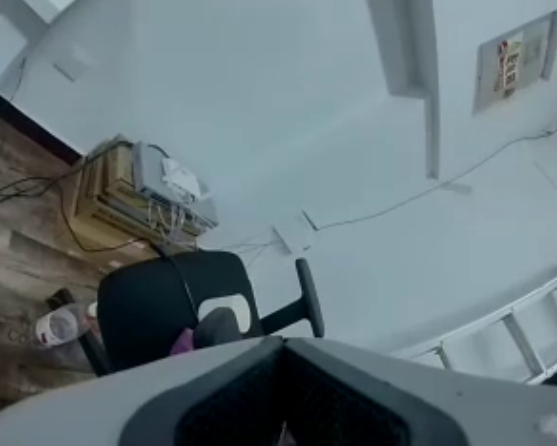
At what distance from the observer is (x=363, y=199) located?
1555 mm

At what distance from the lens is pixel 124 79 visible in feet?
2.646

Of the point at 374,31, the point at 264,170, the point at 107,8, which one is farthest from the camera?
the point at 264,170

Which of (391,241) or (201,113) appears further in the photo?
(391,241)

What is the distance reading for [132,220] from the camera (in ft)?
3.152

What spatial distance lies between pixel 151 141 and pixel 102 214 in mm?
336

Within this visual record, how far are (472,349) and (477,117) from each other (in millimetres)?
1108

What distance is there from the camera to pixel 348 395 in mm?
76

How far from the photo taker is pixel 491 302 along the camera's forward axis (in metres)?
1.209

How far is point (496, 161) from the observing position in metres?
1.391

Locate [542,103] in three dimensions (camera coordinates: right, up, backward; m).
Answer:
(1.425, 0.611, -1.138)

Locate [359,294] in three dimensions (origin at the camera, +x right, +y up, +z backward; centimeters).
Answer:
(42.9, -38.5, -149.3)

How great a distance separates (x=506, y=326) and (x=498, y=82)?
113.7 centimetres

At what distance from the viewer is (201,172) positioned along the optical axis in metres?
1.226

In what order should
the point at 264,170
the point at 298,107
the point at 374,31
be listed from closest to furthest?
the point at 374,31
the point at 298,107
the point at 264,170

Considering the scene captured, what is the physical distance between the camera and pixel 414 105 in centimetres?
115.5

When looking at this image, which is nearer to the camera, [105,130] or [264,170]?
[105,130]

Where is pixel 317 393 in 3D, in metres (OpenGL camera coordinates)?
(0.013, -0.057, -0.088)

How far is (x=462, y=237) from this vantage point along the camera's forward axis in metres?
1.363

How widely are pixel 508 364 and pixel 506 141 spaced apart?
117.5 cm

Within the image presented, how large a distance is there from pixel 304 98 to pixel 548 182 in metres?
1.439

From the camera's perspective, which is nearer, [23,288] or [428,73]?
[23,288]

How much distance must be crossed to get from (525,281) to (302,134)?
1.310 meters
